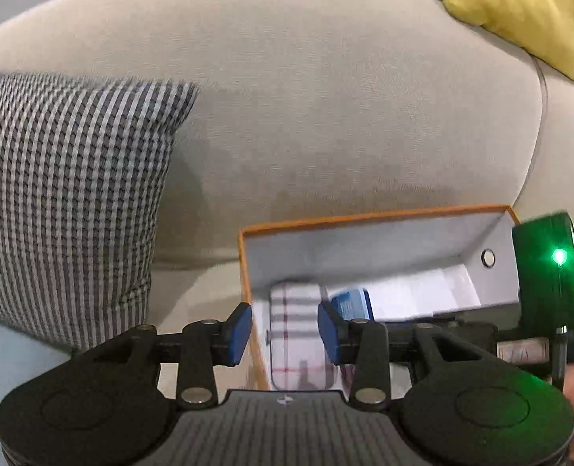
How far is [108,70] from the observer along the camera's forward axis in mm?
162

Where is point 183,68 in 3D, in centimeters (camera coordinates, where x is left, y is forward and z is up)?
(7.3, 18.1, 11.8)

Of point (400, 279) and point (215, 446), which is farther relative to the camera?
point (400, 279)

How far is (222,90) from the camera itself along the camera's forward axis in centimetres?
19.7

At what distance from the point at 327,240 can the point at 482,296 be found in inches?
7.96

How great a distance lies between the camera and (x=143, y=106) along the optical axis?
0.491ft

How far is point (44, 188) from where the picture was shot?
0.427 feet

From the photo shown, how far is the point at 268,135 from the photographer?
0.742 feet

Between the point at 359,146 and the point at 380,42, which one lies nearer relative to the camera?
the point at 380,42

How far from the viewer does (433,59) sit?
0.212 metres

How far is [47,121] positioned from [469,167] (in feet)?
1.235

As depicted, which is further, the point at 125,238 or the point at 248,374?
the point at 248,374

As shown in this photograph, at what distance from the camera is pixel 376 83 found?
217 mm

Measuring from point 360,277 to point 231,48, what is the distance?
23.3 cm

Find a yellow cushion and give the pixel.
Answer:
[521,10]

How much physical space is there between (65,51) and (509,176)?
48.9 centimetres

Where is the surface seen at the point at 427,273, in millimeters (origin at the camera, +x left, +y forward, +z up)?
(-151, 295, -43)

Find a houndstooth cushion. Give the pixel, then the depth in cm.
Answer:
(60, 195), 13.8 cm

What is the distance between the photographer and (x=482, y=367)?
2.30 inches
